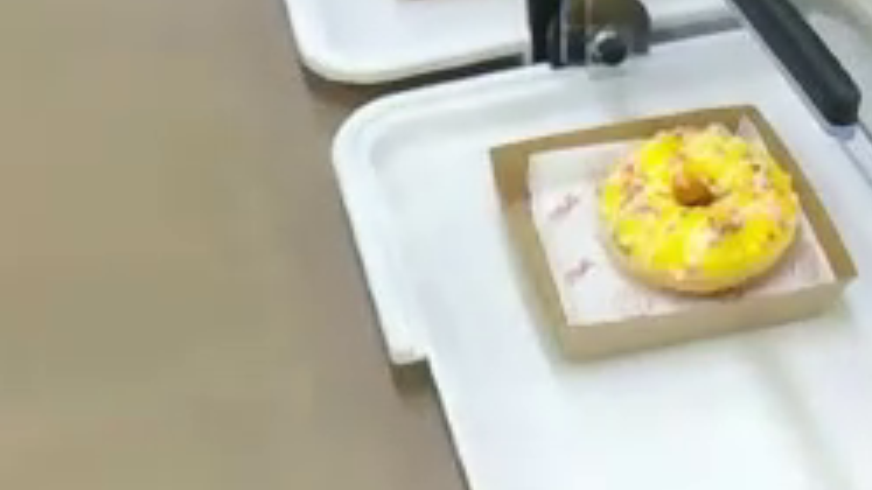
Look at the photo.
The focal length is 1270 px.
### To shove the yellow donut toward the middle of the image, which side of it do you press on, right or left?
Right.

### To reach the brown cardboard box @ 723,313 from the image centre, should the gripper move towards or away from the image's left edge?
Away from.

